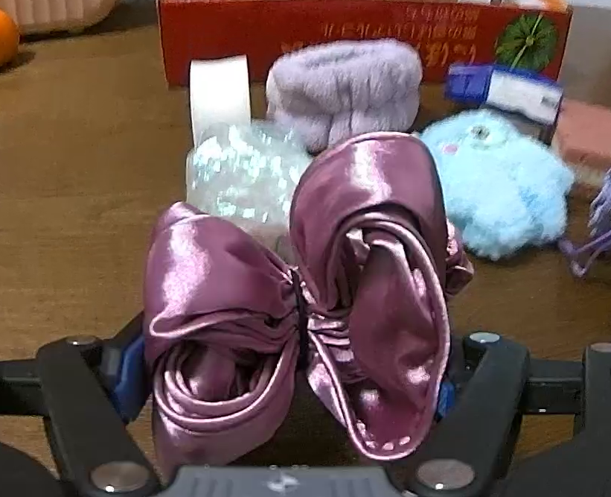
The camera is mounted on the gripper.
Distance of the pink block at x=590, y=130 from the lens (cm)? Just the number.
29.6
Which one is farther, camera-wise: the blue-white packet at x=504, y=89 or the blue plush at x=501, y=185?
blue-white packet
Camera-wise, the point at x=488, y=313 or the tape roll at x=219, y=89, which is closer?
point at x=488, y=313
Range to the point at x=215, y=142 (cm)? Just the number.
22.3
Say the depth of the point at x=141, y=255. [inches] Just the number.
10.0
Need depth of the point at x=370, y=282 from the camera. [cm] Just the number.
10.8
